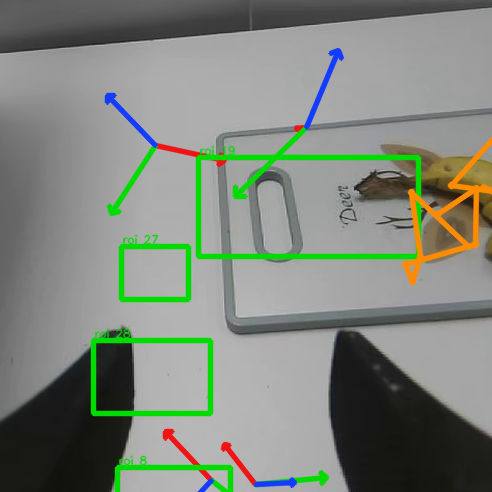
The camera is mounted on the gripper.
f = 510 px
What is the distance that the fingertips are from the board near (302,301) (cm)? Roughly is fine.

28 cm

